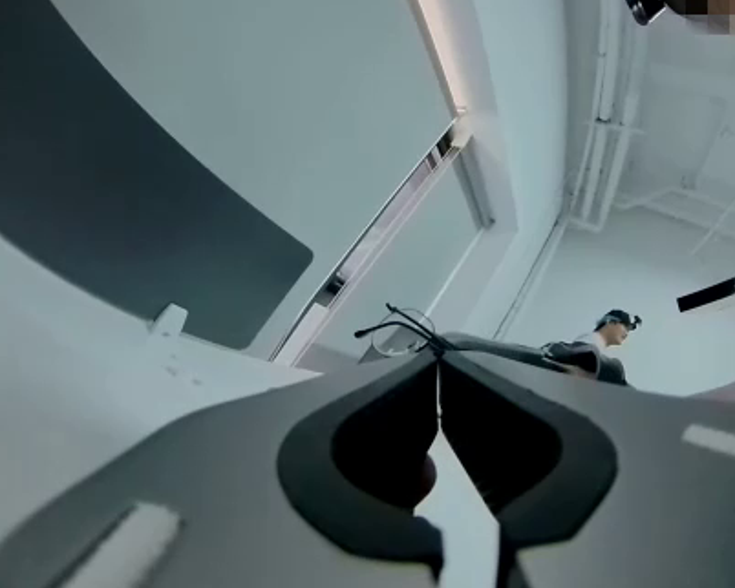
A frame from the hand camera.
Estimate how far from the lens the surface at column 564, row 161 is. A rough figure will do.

Around 1.6 metres

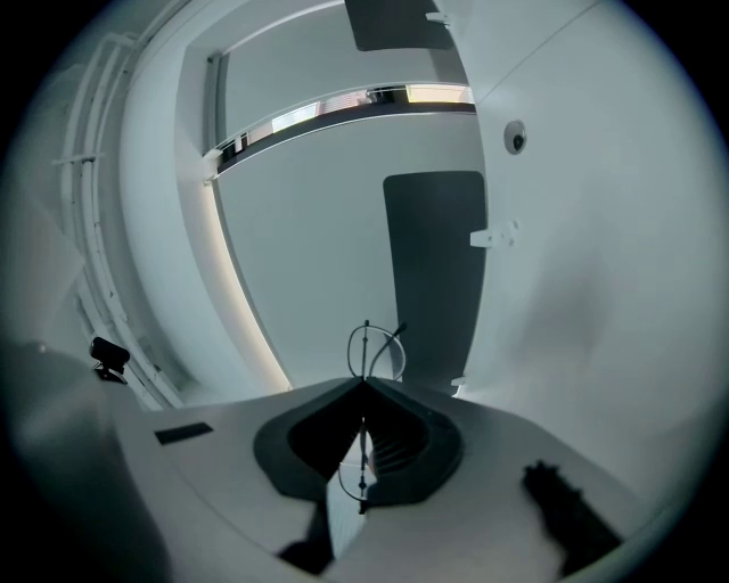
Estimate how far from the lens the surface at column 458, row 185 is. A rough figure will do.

Around 0.3 metres

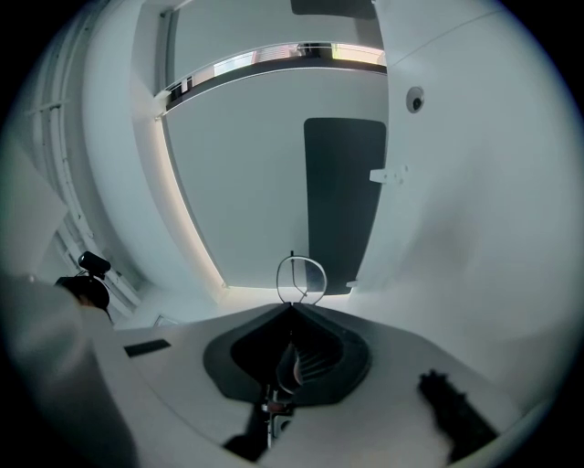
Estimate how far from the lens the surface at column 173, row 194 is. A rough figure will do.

Around 0.6 metres

